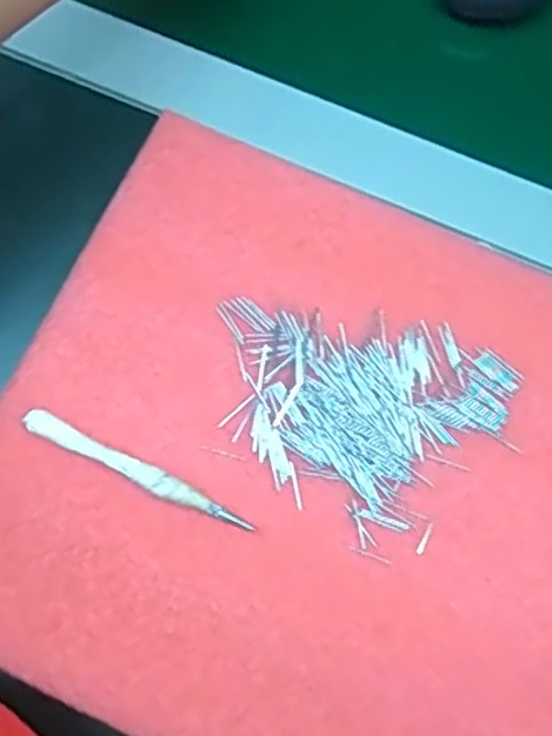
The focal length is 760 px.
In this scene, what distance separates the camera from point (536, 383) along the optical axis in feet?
1.146

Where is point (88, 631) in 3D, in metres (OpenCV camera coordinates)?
(-0.079, 0.111, 0.322)

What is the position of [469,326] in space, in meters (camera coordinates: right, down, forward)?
(0.091, -0.020, 0.357)

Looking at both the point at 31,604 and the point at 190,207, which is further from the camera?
the point at 190,207

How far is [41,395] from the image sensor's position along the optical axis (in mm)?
346

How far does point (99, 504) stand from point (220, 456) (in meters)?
0.057

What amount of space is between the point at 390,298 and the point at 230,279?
0.076 meters

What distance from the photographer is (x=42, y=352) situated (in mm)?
353

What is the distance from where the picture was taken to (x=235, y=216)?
14.56 inches

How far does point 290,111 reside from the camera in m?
0.407

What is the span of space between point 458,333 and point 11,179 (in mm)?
230

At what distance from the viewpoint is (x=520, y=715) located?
1.033 ft

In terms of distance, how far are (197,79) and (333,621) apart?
0.279 metres

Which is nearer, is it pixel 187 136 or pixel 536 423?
pixel 536 423

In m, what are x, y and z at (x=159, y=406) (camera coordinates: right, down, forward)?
(-0.053, 0.017, 0.348)

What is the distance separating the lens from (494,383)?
1.145 ft

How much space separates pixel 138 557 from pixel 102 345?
0.319 ft

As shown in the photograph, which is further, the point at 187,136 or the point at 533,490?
the point at 187,136

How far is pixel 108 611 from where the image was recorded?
32.5cm

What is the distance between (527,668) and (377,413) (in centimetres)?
12.4

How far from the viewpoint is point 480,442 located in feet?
1.127
